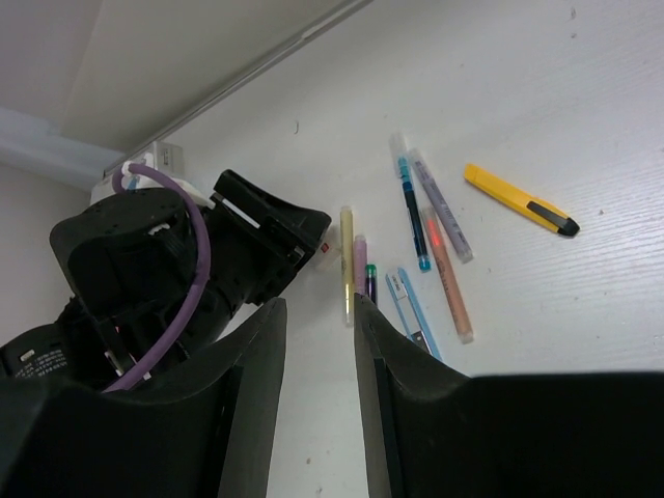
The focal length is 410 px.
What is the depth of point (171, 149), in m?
0.66
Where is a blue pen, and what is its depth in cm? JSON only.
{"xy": [397, 142], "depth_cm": 40.4}
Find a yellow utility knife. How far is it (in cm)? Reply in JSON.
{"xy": [533, 208], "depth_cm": 30.9}
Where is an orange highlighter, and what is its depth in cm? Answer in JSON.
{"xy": [460, 315], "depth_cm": 32.2}
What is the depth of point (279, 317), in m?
0.13
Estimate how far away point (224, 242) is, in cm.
30.9
